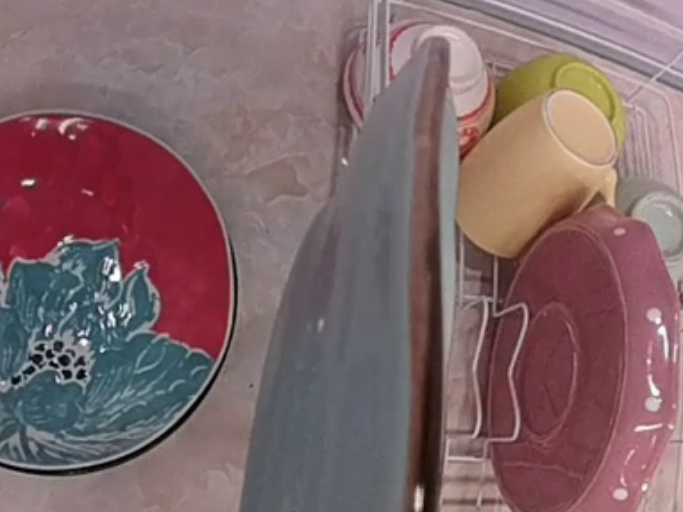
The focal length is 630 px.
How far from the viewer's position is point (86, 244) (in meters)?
0.36

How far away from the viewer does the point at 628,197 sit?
0.42 m

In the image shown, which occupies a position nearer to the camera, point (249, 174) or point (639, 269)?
point (639, 269)

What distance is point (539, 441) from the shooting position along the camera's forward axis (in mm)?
333

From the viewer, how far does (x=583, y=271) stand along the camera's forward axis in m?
0.32

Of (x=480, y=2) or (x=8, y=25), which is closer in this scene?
(x=8, y=25)

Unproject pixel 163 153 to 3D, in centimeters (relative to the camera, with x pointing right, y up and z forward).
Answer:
(-10.7, 6.2, 36.9)

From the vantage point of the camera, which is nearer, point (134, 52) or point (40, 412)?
point (40, 412)

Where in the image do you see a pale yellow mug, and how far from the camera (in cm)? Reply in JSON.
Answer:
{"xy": [524, 172], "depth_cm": 35.4}

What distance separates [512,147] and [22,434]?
0.33m

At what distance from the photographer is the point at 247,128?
42.8 centimetres

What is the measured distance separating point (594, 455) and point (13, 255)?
0.34m

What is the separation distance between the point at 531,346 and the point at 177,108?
0.912 ft

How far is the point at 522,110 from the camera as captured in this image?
1.211 feet

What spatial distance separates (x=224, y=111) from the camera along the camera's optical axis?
1.396ft

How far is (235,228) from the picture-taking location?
41.1 cm

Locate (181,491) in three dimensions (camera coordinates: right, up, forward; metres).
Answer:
(-0.097, -0.147, 0.367)

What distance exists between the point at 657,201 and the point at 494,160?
13.7 cm
